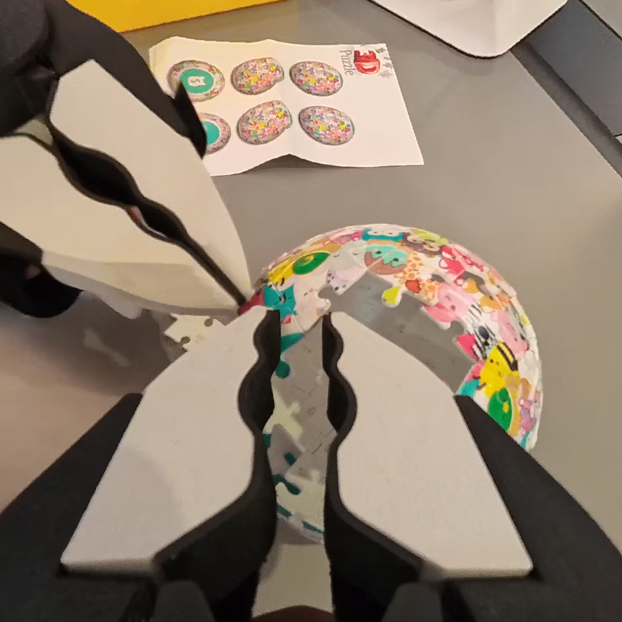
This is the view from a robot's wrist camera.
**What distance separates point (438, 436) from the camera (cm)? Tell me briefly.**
The distance from the camera to point (438, 436) is 8.3 cm.

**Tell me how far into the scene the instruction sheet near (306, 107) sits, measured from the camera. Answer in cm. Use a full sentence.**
As far as I can tell, the instruction sheet near (306, 107) is 37.9 cm from the camera.

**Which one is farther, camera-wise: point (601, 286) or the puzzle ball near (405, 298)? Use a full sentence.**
Measured from the camera, the farther of point (601, 286) and the puzzle ball near (405, 298) is point (601, 286).

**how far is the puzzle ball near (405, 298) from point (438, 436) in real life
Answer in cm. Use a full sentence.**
A string stretched from point (438, 436) to the puzzle ball near (405, 298) would measure 6.1 cm.

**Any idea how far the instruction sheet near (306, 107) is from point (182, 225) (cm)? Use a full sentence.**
distance from the instruction sheet near (306, 107) to point (182, 225) is roughly 27.7 cm

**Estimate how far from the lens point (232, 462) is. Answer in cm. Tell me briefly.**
Along the camera's viewing axis, point (232, 462) is 7.5 cm out.

